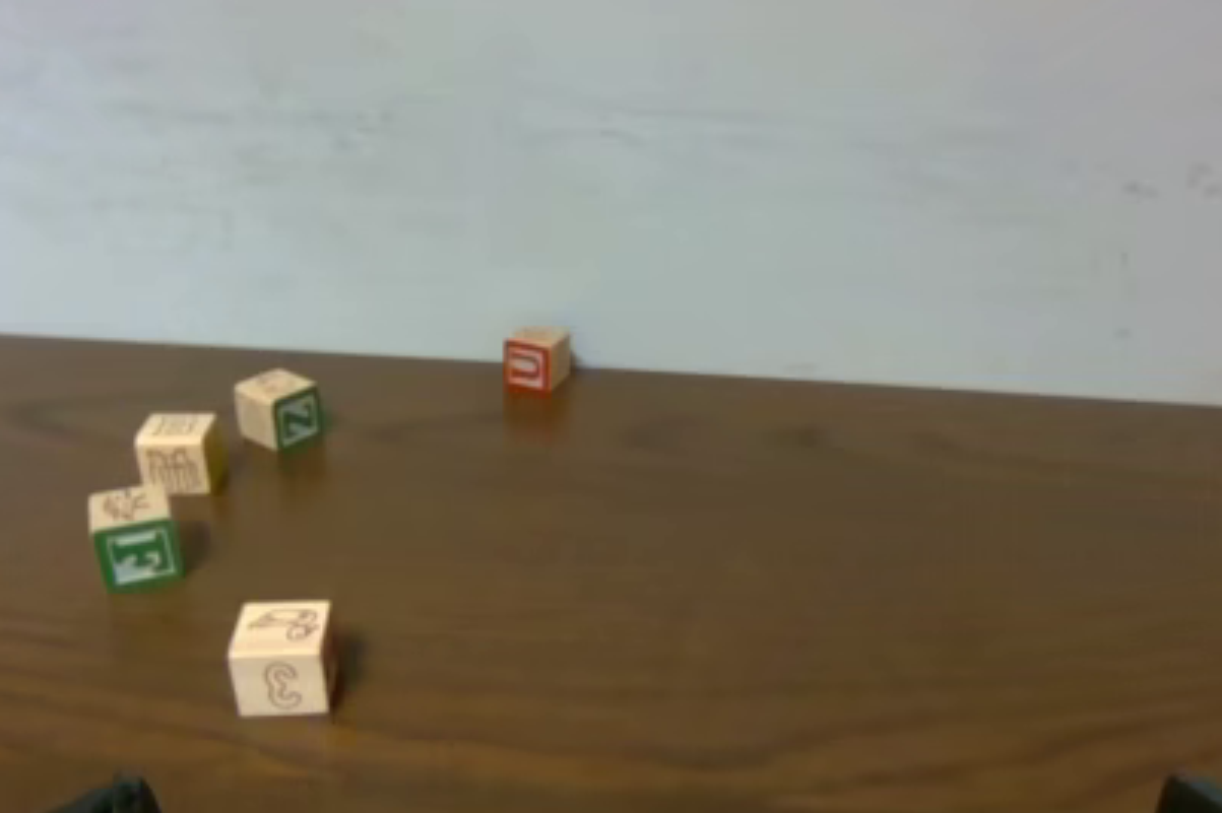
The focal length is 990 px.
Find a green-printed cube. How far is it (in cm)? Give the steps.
Location: (138, 543)
Edges: (124, 490), (145, 585)
Apparent span = √((145 - 124)² + (585 - 490)²) = 97 px
Actual span ≈ 4.0 cm
Distance = focal length · actual span / apparent span = 990 · 4.0 / 97 = 40.8 cm
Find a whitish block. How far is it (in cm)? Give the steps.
Location: (278, 644)
Edges: (283, 601), (283, 714)
Apparent span = 714 - 601 = 113 px
Actual span ≈ 3.9 cm
Distance = focal length · actual span / apparent span = 990 · 3.9 / 113 = 34.2 cm
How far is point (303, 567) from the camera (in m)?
0.419
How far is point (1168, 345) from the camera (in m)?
0.599
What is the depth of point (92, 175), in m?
0.565
